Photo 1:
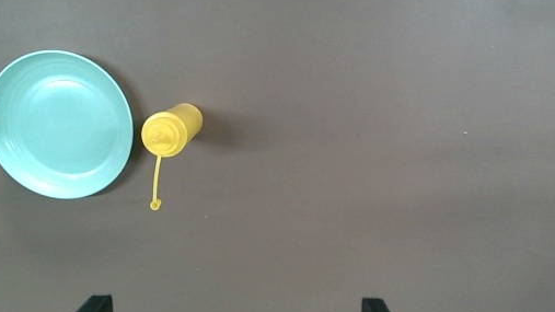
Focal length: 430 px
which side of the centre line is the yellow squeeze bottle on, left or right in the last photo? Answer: left
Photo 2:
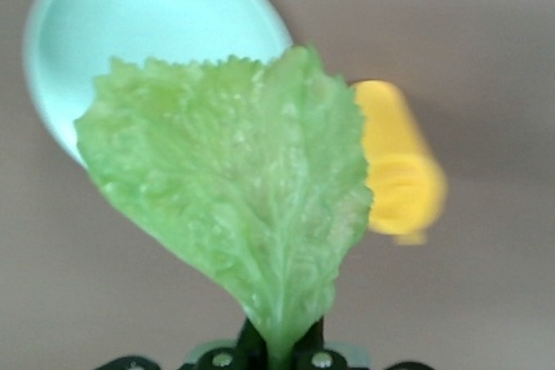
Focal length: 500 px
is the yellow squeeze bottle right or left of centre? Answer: right
